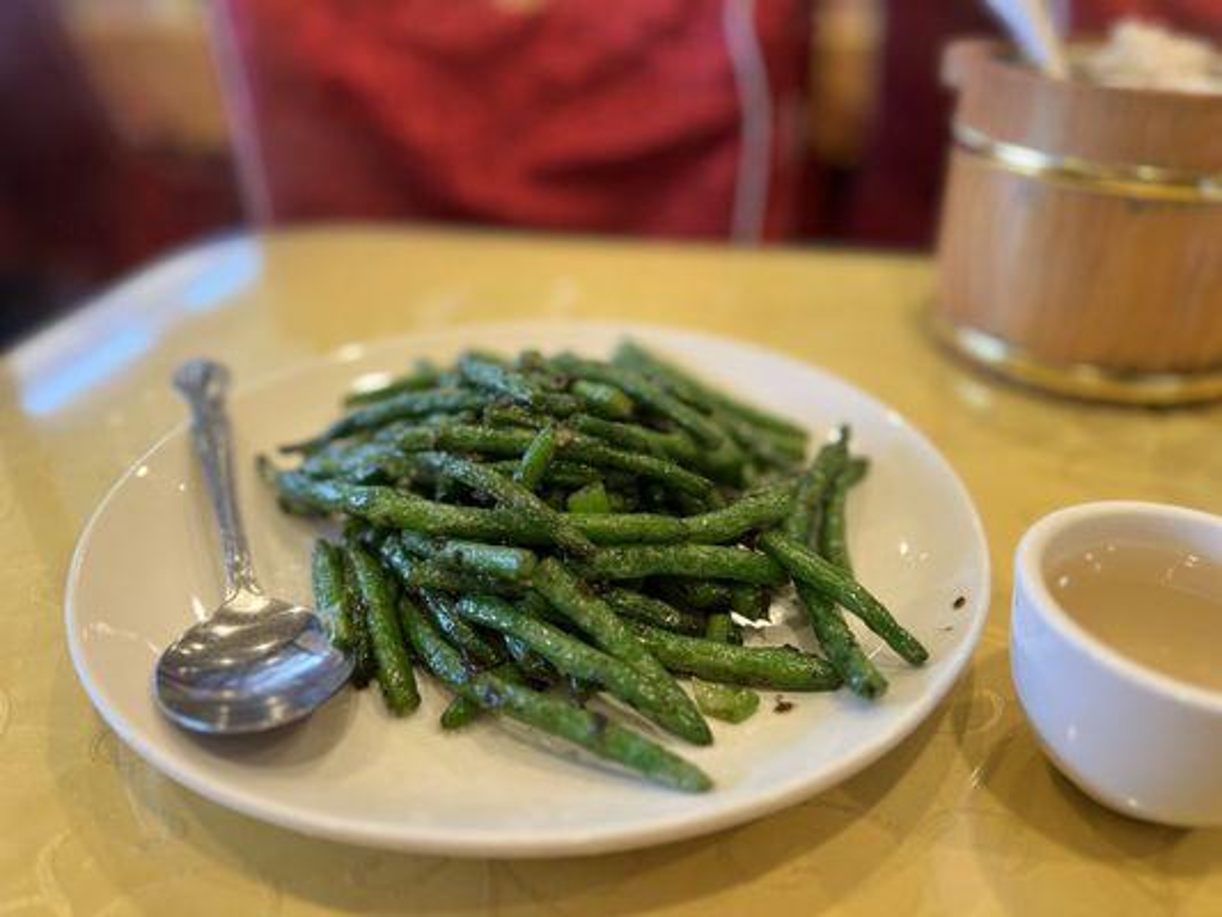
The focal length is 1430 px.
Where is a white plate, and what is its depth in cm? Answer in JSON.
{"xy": [494, 764], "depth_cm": 38.8}
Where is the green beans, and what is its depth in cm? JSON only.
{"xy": [581, 546], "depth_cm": 42.5}
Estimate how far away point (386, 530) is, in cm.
46.0
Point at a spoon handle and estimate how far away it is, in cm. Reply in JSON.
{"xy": [218, 466], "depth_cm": 49.0}
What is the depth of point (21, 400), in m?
0.59
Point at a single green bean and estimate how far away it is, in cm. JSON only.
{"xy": [553, 714], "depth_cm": 38.8}
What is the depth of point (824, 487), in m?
0.49
